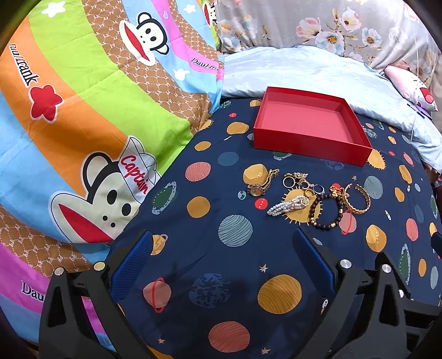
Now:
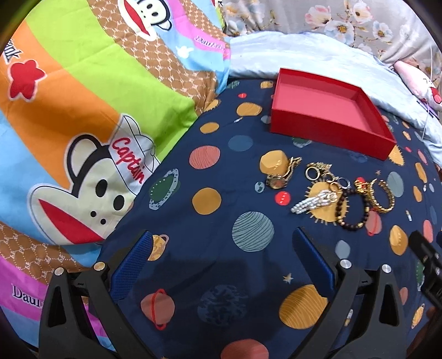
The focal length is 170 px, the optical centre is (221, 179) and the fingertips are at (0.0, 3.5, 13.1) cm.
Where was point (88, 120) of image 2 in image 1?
[101, 141]
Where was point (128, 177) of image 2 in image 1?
[134, 188]
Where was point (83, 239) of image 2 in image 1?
[95, 239]
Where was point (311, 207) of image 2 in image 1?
[285, 210]
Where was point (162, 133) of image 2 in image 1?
[162, 152]
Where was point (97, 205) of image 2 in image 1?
[108, 210]
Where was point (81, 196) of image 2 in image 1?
[95, 203]
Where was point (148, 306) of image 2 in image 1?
[149, 293]
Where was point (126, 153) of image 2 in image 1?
[132, 168]
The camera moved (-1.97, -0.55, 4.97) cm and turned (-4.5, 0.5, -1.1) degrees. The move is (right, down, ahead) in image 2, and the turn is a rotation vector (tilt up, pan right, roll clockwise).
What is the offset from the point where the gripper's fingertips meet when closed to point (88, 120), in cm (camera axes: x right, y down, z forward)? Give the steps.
Same point in image 1: (101, 141)
Lens distortion: too large to triangulate
Depth: about 16.6 cm
Right of the camera: about -17.7 cm
Down from the camera: about -7.8 cm
Offset = (right, down, depth) - fingertips = (-17.7, -7.8, 16.6) - (0.0, 3.5, 13.1) = (-17.7, -11.3, 3.5) cm
Would the fingertips close on that exact spot? no
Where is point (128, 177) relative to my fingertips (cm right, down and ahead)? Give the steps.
Same point in image 1: (134, 188)
Lens distortion: too large to triangulate
Depth: about 23.2 cm
Right of the camera: about -14.0 cm
Down from the camera: about -0.3 cm
Offset = (right, down, depth) - fingertips = (-14.0, -0.3, 23.2) - (0.0, 3.5, 13.1) = (-14.0, -3.8, 10.1) cm
Would the fingertips close on that exact spot? no
